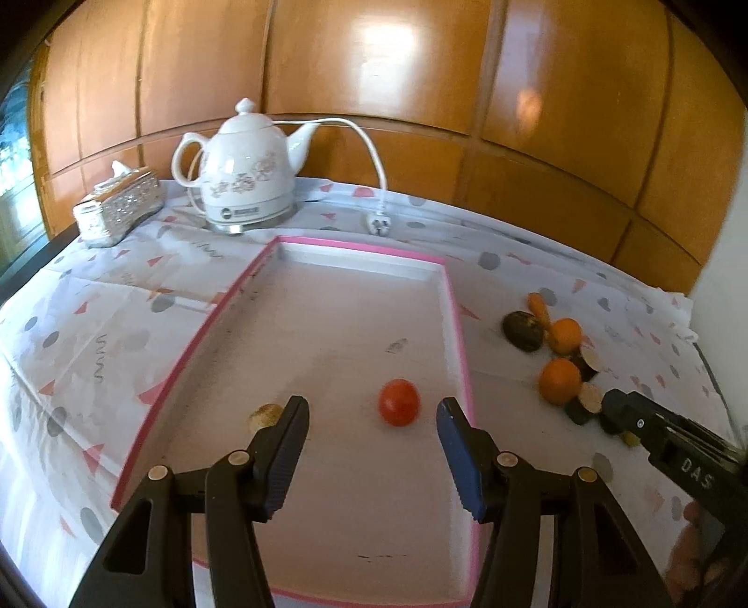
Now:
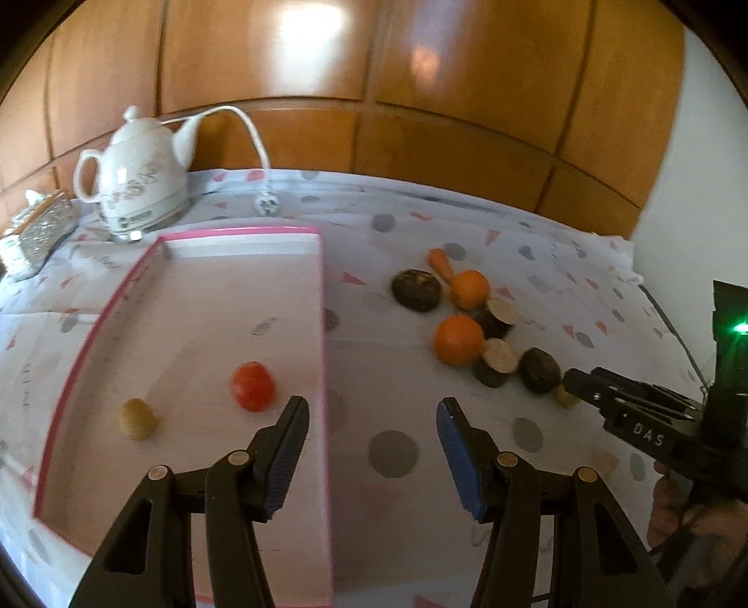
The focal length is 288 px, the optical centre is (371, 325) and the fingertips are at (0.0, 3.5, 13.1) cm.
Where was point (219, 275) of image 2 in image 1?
[342, 287]
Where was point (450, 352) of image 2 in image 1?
[555, 391]
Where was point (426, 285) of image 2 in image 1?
[534, 327]
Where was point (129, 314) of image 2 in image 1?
[243, 308]
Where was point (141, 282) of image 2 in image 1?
[257, 279]
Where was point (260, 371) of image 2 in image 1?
[408, 389]
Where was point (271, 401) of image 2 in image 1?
[415, 418]
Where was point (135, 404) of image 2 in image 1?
[274, 408]
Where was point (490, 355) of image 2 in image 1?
[584, 397]
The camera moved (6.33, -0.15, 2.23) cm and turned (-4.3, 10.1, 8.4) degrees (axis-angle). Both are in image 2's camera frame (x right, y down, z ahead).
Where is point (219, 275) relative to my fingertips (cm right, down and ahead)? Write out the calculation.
In image 1: (342, 287)
Lens distortion: too large to triangulate
Depth by eye: about 24.8 cm
Right of the camera: about -14.7 cm
Down from the camera: about -4.9 cm
Offset = (right, down, depth) - fingertips = (-14.7, -4.9, 24.8) - (0.0, 3.5, 13.1) = (-14.7, -8.4, 11.7) cm
Would the fingertips close on that exact spot? no
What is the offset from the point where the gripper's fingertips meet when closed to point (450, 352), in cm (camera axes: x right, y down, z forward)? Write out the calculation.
In image 1: (555, 391)
Lens distortion: too large to triangulate
Depth by eye: about 20.6 cm
Right of the camera: about 5.9 cm
Down from the camera: about 2.0 cm
Offset = (right, down, depth) - fingertips = (5.9, 2.0, 20.6) - (0.0, 3.5, 13.1) = (5.9, -1.5, 7.5) cm
Would the fingertips close on that exact spot? no
